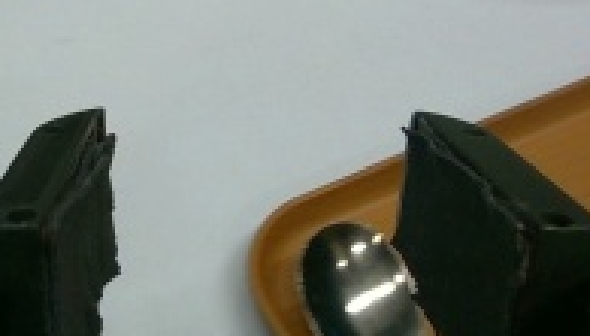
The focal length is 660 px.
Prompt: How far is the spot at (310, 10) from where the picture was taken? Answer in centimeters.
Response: Maybe 34.3 centimeters.

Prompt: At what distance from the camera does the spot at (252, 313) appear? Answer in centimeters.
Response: About 21.8 centimeters from the camera.

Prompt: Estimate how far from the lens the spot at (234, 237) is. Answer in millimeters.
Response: 239 millimeters.

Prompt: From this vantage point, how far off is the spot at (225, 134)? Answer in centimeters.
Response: The depth is 27.6 centimeters.

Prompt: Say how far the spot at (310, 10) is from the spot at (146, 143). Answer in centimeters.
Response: Estimated: 12.4 centimeters.

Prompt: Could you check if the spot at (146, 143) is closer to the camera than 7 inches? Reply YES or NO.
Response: NO

